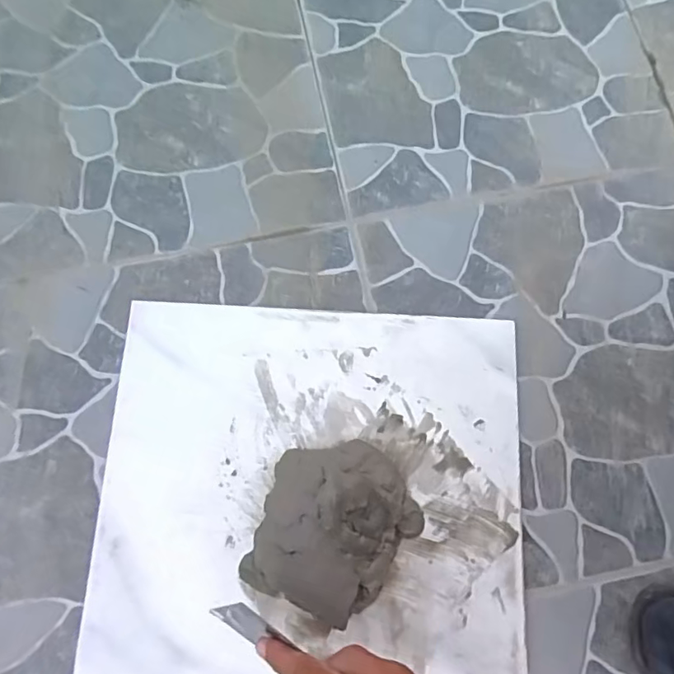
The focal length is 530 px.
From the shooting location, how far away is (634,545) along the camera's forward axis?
0.506 meters

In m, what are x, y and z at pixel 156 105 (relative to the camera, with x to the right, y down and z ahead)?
(-0.201, -0.258, 0.594)

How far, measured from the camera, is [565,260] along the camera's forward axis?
572mm

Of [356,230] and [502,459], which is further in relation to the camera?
[356,230]

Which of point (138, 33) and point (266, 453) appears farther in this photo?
point (138, 33)

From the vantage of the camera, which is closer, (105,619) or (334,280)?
(105,619)

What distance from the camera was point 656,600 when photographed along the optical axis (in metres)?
0.471

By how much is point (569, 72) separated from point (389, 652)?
652 mm

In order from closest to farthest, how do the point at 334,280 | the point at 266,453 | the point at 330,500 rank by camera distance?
the point at 330,500
the point at 266,453
the point at 334,280

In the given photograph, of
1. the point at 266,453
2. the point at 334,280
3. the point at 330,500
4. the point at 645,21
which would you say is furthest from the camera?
the point at 645,21

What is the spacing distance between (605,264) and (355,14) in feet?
1.332

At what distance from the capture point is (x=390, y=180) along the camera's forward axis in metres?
0.589

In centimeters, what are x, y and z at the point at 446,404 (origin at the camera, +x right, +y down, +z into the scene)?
(10.8, 6.6, 52.6)

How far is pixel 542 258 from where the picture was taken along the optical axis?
0.573 meters

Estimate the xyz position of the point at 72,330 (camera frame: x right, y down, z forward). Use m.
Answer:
(-0.268, -0.006, 0.541)

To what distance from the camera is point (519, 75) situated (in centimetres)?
62.2

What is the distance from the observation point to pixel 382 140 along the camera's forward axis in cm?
59.7

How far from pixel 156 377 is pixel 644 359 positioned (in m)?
0.494

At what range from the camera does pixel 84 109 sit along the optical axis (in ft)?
1.942

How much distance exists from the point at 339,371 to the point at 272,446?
0.097m

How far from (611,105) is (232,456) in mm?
580

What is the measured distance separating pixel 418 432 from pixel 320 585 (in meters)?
0.165

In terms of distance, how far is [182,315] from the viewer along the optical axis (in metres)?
0.538
